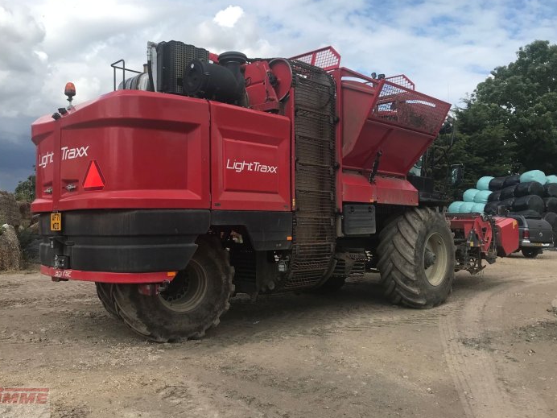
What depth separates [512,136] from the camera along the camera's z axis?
27725 mm

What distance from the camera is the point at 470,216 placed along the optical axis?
917 cm

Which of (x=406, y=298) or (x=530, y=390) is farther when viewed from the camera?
(x=406, y=298)

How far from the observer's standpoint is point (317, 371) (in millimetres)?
4298

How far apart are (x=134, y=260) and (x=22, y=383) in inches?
49.5

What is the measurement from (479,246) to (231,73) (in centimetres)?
591

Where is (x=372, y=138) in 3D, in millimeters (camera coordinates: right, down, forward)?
(1201, -898, 6520)

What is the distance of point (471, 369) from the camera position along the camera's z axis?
4452mm

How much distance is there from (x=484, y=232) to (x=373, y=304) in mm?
3175

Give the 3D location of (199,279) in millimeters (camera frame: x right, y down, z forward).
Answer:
(-813, 717, 5204)

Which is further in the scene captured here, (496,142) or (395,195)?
(496,142)

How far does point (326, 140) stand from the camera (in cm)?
615

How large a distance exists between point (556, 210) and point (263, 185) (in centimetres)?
1757

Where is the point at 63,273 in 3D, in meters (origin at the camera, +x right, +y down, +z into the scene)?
(-2.05, 0.61, 4.83)

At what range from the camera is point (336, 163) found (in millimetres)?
6243

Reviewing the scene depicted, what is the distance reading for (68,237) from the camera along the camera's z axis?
191 inches

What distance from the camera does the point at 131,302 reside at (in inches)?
188

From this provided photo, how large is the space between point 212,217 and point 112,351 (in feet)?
5.03

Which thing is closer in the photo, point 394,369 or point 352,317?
point 394,369

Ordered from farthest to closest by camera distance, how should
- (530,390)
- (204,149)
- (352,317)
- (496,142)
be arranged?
(496,142) → (352,317) → (204,149) → (530,390)

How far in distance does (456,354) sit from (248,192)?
2.55 m

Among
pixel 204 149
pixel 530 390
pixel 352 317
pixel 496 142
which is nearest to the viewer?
pixel 530 390

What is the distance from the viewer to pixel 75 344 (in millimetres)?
4936
